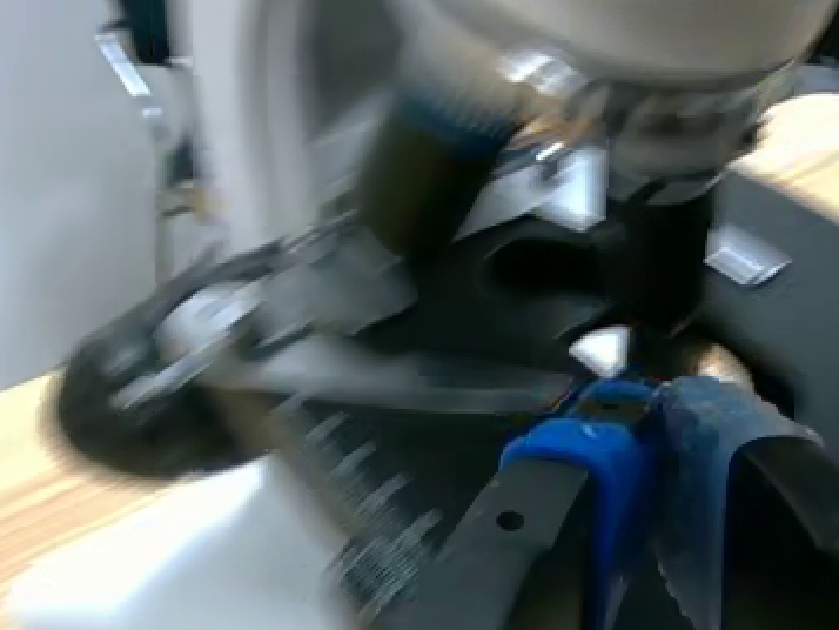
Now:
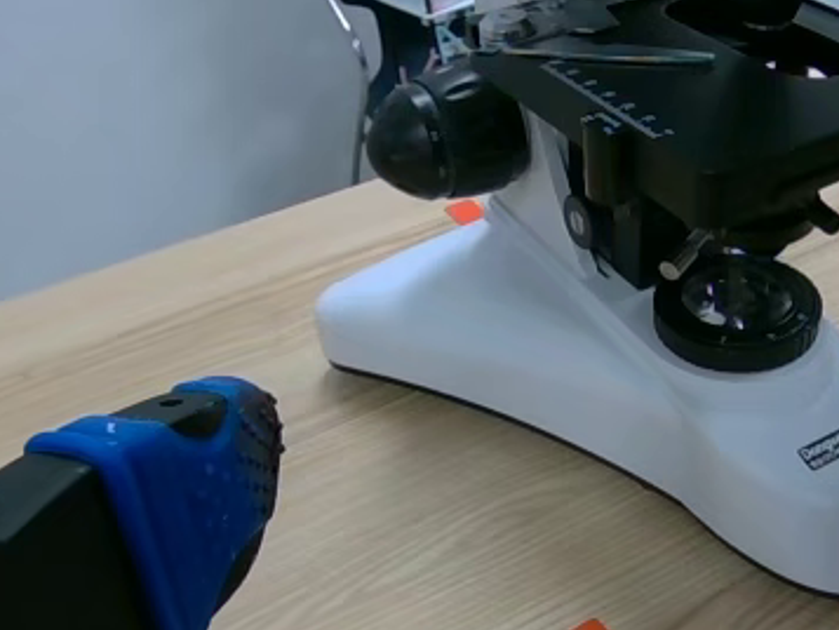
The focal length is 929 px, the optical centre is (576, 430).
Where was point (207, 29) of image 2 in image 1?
out of view
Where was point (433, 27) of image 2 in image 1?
hidden
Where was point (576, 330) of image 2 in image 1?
out of view
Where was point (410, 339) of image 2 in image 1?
out of view
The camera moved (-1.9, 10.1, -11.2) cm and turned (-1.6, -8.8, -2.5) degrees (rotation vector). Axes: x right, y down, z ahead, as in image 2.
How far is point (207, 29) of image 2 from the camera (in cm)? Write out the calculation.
Match in image 1: out of view, so can't triangulate
Depth ≈ 137.0 cm
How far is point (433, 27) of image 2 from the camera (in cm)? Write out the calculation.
Match in image 1: hidden, so can't triangulate
Depth ≈ 129.3 cm
